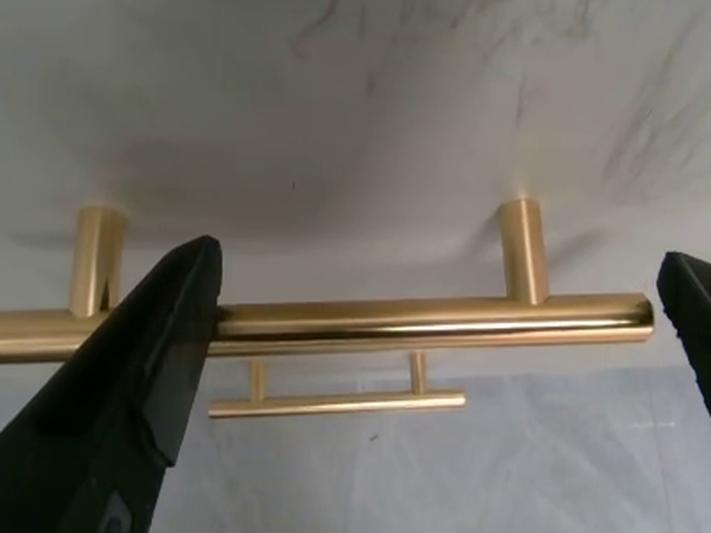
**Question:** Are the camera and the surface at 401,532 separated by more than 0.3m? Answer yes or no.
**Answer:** Yes.

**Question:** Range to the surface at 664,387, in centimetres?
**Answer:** 47.9cm.

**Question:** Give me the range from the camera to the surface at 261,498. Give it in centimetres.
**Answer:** 46.2cm.

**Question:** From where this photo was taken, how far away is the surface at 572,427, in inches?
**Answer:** 18.5in.

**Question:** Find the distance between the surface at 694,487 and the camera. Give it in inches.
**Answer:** 17.9in.

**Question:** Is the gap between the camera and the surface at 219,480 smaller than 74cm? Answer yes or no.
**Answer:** Yes.

